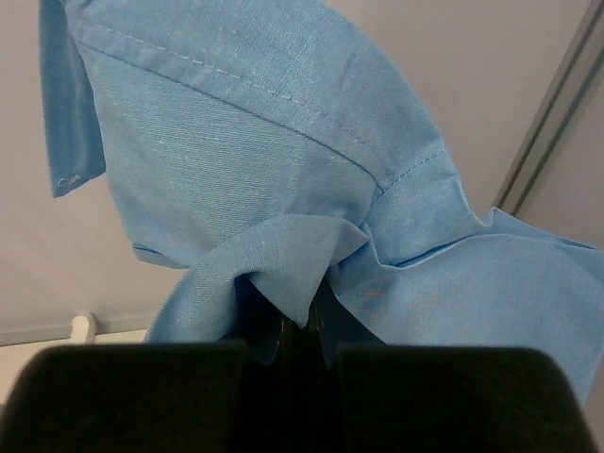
How far away from the viewer does the point at (464, 33) sit?
around 33.3 centimeters
How far away from the viewer does the point at (99, 278) sit?
around 55.9 centimeters
How far away from the viewer does the point at (33, 40) sit?
around 30.3 centimeters
How far away from the viewer does the point at (476, 26) sit?
around 32.9 centimeters
How far away from the viewer does the point at (462, 134) sit?
around 42.1 centimeters
